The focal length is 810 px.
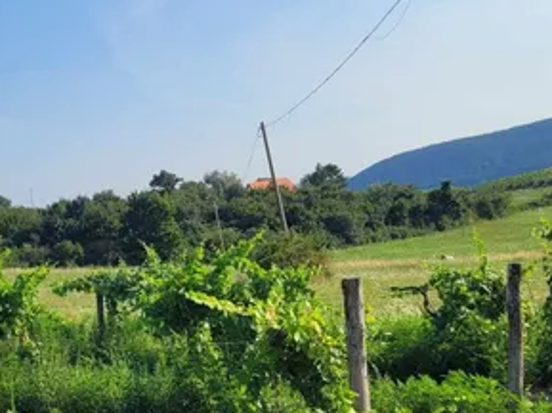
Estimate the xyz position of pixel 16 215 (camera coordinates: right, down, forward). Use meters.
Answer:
(-23.08, 0.80, 71.01)

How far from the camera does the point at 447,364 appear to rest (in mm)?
10843

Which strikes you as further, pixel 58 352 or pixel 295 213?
pixel 295 213

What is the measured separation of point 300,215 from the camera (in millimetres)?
71053

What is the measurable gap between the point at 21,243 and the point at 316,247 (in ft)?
125

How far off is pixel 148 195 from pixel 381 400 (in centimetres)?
6067

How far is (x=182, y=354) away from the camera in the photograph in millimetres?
11265

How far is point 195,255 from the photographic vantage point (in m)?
11.3

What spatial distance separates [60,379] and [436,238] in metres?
53.6

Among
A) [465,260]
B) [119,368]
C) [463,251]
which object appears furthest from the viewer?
[463,251]

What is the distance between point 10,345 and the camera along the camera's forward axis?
13.9m

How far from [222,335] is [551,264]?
4505mm

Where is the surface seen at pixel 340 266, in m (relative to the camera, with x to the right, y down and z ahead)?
(3.21, 3.03, 40.24)

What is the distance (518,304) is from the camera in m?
9.36

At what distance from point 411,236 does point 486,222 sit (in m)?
6.77

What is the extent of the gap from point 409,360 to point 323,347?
5403mm

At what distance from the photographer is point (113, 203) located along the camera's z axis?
6982cm

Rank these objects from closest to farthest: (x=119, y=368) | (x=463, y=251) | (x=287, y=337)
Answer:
(x=287, y=337)
(x=119, y=368)
(x=463, y=251)

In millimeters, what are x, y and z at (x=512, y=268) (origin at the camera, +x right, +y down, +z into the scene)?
(2725, 729, 9437)

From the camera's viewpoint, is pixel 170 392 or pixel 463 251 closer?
pixel 170 392

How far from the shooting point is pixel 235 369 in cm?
706

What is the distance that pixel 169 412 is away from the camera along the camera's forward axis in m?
9.81

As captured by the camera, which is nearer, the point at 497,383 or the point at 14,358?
the point at 497,383
